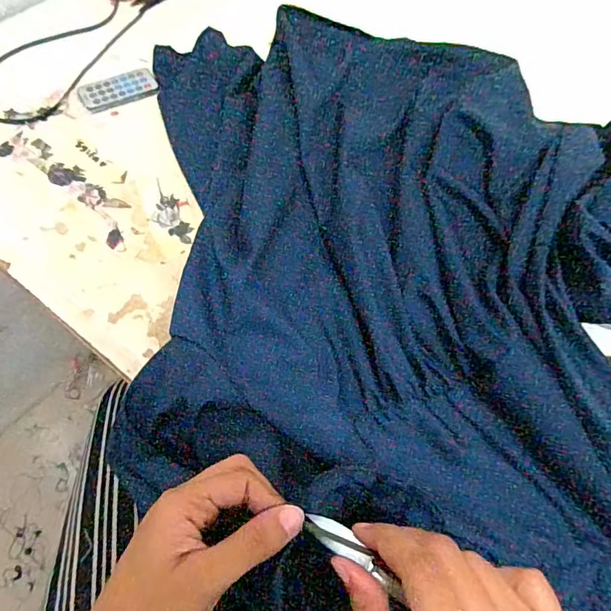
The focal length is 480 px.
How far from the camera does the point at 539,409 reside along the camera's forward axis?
15.09 inches

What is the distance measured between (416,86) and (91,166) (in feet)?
1.172

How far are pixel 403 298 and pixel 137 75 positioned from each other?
39.5 centimetres

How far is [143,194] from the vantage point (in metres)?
0.485

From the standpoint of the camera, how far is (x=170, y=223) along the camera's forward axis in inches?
18.62

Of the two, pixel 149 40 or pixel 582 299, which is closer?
pixel 582 299

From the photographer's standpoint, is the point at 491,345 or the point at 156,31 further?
the point at 156,31

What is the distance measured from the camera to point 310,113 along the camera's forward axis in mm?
537

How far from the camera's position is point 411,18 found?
0.705 metres

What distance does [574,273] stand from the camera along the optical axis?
0.393 meters

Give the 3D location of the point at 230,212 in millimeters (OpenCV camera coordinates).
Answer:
(-70, -83, 444)

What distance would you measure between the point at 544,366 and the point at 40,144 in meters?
0.521

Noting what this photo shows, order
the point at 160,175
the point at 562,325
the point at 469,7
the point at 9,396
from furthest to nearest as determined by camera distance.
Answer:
the point at 9,396 > the point at 469,7 > the point at 160,175 > the point at 562,325

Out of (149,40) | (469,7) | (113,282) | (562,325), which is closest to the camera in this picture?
(562,325)

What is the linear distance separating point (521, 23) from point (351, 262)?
51.1 centimetres

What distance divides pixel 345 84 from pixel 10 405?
0.956 metres

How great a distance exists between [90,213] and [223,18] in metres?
0.333

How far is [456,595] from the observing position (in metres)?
0.208

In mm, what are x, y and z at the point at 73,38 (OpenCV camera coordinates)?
(-278, -314, 583)

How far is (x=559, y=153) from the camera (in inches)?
18.71

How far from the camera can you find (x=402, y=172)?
50.9cm

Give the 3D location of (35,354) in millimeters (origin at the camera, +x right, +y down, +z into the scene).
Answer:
(-603, 110, 1010)

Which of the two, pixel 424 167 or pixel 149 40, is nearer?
pixel 424 167
